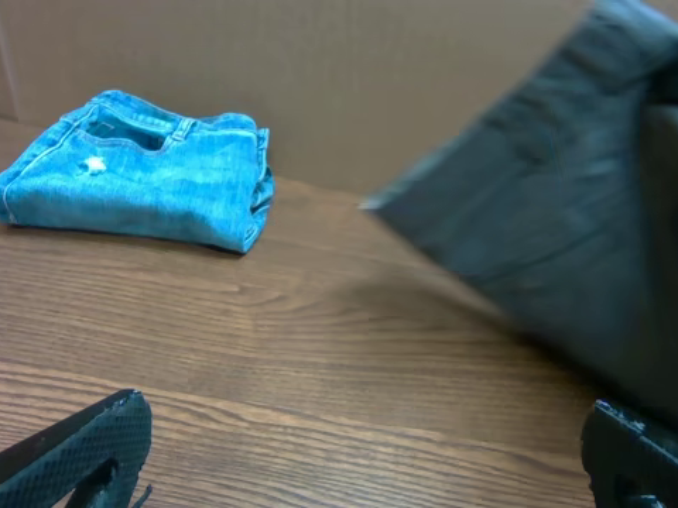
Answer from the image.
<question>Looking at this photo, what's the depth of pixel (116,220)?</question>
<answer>411 millimeters</answer>
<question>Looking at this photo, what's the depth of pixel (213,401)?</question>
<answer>294 millimeters</answer>
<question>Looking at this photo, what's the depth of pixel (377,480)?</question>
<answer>264 millimeters</answer>
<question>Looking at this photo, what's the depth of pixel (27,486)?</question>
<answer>66 millimeters</answer>
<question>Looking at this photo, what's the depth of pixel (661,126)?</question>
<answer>235 millimeters</answer>
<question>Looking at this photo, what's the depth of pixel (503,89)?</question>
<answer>527 millimeters</answer>
